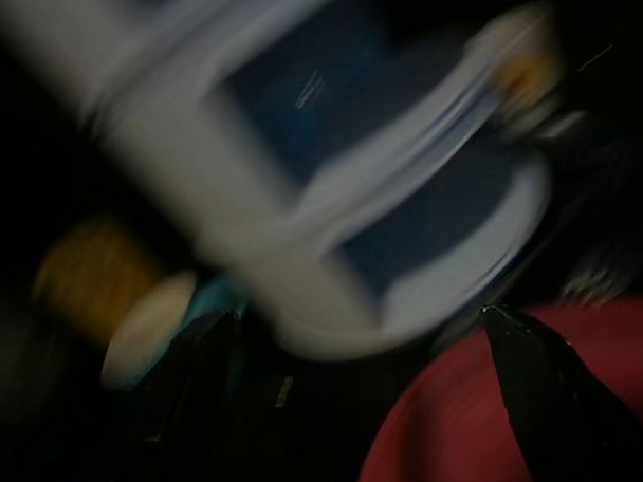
How far apart are the surface at [623, 163] and the surface at [519, 371] in real space, point to point? (in centimeters) Format: JSON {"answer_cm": 27.4}
So how far is the surface at [571, 300] from the surface at [341, 347]? (in centimeters) Format: JSON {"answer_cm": 14.9}
For this photo, is the surface at [341, 347] or the surface at [571, 300] closer to the camera? Format: JSON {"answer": "surface at [571, 300]"}
Which is closer to where the photo was taken from, the surface at [519, 371] or the surface at [150, 103]? Format: JSON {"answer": "surface at [519, 371]"}
Give an estimate of the distance between the surface at [150, 103] and the surface at [219, 132]. (in centimeters) Format: JSON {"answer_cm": 3.6}
